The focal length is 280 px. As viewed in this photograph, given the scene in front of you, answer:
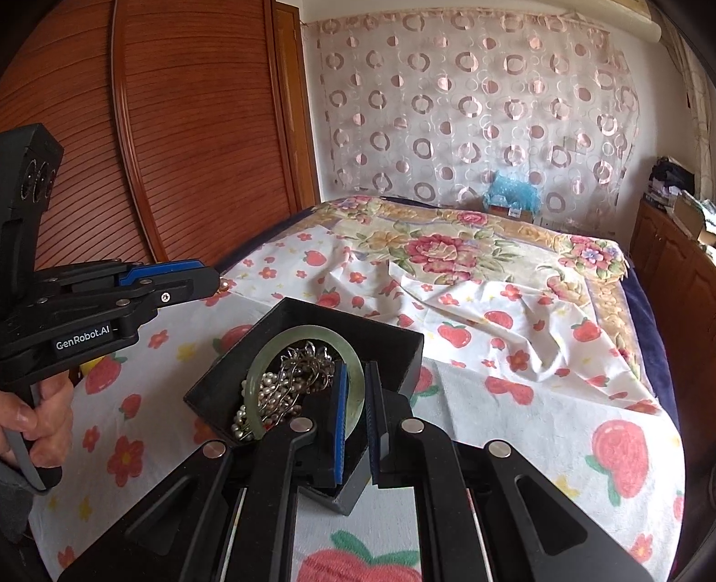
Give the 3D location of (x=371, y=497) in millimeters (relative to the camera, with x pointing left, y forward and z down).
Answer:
(-9, 148, 135)

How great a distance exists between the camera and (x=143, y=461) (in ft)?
0.523

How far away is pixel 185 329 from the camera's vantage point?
307mm

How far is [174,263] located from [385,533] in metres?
0.219

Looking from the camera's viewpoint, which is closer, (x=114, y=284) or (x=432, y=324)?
(x=114, y=284)

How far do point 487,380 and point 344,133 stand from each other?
2120 millimetres

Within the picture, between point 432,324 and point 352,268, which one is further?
point 352,268

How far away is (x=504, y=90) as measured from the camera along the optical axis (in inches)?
48.76

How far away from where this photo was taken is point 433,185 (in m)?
1.842

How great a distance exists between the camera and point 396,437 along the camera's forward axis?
0.246 ft

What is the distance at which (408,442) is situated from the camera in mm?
72

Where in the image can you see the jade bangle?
(307, 339)

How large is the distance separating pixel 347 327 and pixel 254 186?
103.7cm

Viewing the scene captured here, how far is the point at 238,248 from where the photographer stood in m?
1.019

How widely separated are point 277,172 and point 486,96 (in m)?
1.372

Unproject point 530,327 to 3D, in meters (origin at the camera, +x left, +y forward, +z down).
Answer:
(-0.433, 0.601, 0.087)

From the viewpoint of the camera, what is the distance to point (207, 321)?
31.6 centimetres

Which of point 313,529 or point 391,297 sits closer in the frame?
point 313,529
